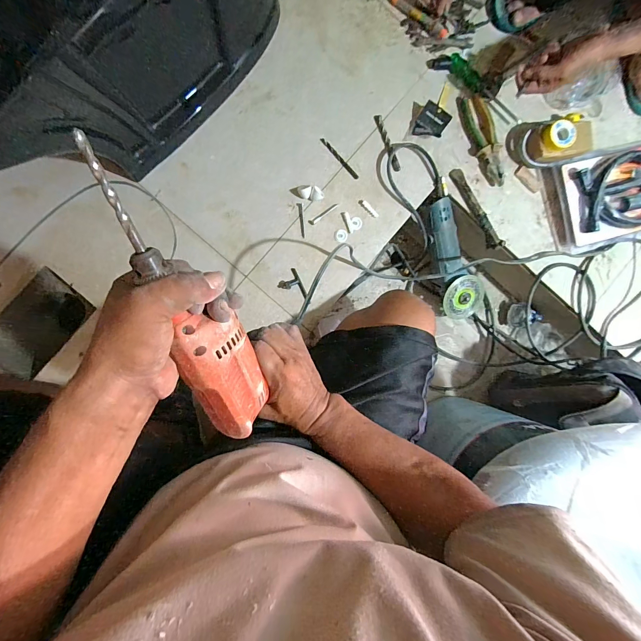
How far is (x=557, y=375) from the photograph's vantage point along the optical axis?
671 millimetres

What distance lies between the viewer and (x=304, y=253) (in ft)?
2.142

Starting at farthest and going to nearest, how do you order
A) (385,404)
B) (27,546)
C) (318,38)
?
1. (318,38)
2. (385,404)
3. (27,546)

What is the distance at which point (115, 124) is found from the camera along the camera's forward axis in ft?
1.676

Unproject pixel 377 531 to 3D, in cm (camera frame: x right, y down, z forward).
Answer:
(5.5, 20.9, 32.5)

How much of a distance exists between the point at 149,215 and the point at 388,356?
20.16 inches

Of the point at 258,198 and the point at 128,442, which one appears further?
the point at 258,198

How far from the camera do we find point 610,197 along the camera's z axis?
2.311 ft

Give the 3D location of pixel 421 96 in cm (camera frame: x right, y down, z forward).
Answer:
(20.4, -45.8, 67.8)

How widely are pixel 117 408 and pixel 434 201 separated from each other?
68.0 centimetres

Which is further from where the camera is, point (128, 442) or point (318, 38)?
point (318, 38)

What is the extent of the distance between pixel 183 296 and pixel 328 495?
236mm

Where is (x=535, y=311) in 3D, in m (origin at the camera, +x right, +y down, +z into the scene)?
(0.495, -0.021, 0.777)

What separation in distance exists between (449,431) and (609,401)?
27.3cm

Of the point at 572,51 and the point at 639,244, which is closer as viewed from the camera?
the point at 572,51

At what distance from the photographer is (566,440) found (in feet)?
1.419

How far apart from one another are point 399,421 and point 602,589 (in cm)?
27.8

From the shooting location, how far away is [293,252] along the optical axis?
2.134ft

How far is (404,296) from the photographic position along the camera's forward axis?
0.586 metres

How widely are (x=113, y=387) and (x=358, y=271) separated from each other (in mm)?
516

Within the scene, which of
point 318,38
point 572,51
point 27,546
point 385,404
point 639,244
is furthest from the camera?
point 639,244

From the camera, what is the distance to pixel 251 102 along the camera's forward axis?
2.069 feet

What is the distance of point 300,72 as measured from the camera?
2.104 feet
